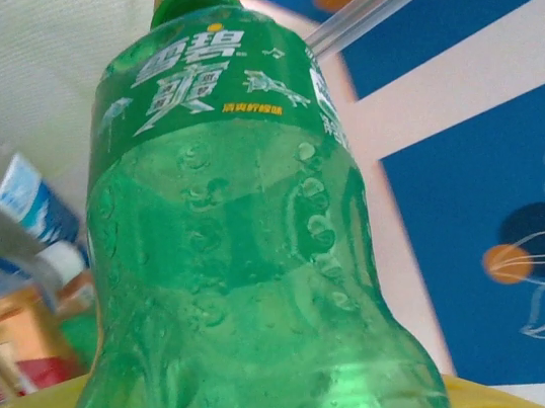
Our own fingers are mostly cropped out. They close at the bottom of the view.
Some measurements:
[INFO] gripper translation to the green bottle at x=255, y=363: 0.2 cm to the left, then 2.9 cm up, then 2.3 cm back.
